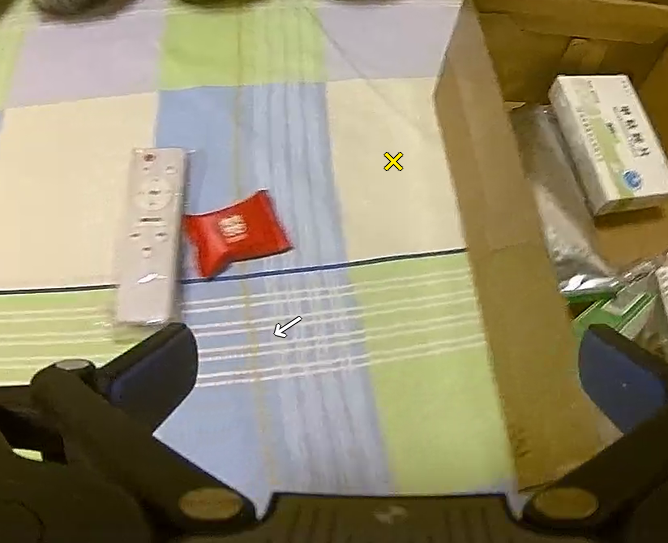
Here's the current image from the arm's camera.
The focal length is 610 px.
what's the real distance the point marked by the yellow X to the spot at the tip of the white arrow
17.0 cm
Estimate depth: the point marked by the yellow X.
47.9 cm
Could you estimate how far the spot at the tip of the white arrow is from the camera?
41.3 cm
